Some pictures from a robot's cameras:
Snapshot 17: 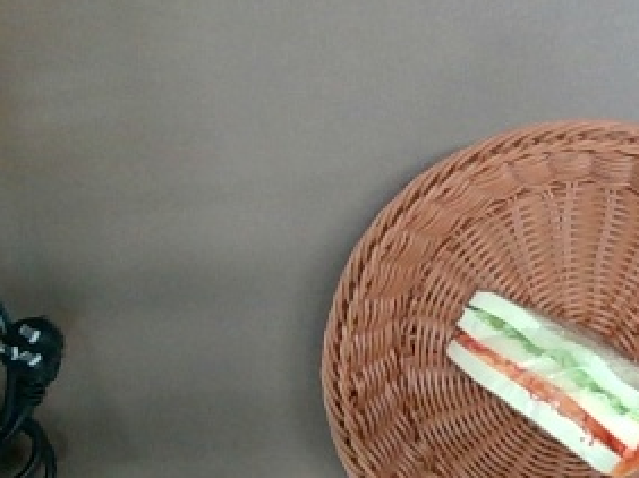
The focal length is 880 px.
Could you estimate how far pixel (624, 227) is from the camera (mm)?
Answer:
498
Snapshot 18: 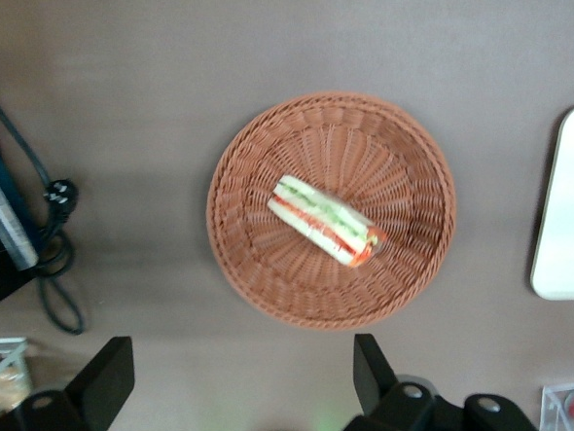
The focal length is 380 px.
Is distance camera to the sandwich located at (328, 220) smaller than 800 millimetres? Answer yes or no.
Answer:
yes
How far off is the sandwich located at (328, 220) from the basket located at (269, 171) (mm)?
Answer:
115
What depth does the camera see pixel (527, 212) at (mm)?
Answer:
497
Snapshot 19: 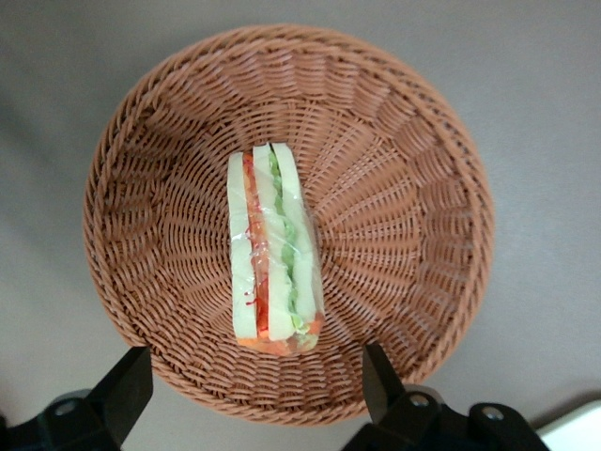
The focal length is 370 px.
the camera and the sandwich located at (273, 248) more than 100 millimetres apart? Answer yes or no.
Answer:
yes
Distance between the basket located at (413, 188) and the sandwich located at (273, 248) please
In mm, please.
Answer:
132
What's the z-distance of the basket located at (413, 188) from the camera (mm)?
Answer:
281
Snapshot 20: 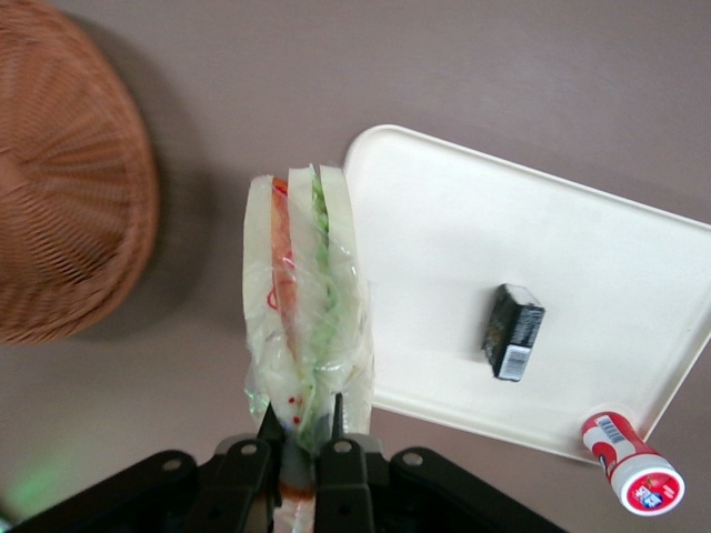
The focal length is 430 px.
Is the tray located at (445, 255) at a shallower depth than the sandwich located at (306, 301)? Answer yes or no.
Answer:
no
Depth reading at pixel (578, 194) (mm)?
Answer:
383
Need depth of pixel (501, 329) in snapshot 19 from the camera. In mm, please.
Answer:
314
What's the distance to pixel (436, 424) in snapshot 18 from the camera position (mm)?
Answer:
98
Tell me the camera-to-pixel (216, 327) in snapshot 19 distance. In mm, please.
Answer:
326
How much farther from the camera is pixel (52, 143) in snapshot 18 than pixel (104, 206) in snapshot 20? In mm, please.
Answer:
90
